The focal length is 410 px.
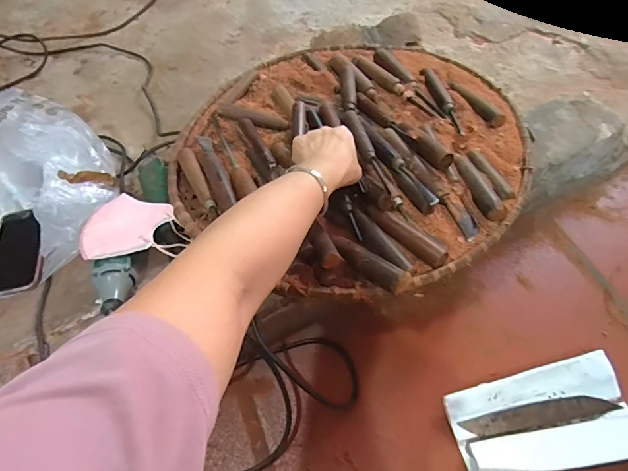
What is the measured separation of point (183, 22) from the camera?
39.43 inches

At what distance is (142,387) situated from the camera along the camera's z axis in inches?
6.45

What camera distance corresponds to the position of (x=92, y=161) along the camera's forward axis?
1.956ft

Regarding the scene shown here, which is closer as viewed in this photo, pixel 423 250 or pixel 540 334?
pixel 423 250

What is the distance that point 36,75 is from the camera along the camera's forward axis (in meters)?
0.926

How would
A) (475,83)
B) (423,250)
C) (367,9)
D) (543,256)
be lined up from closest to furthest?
1. (423,250)
2. (543,256)
3. (475,83)
4. (367,9)

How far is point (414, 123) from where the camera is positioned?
0.640 metres

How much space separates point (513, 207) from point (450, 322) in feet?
0.577

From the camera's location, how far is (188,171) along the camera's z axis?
598mm

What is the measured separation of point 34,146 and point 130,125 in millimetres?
216

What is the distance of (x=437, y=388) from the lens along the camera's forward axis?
0.513 m

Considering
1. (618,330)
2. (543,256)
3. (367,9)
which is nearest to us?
(618,330)

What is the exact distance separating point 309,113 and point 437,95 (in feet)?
0.678

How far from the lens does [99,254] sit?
0.512m

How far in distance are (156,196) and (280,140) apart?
0.199 meters

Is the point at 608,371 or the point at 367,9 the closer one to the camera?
the point at 608,371

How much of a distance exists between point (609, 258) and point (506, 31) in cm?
52.6

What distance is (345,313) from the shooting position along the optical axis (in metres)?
0.573

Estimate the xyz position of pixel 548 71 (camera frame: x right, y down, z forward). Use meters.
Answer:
(0.443, -0.310, 0.770)

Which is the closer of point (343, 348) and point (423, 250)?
point (423, 250)

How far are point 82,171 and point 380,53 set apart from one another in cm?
53.6

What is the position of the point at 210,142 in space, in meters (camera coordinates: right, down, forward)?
(-0.161, -0.145, 0.633)

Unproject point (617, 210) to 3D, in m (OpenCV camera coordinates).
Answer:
(0.462, -0.038, 0.621)
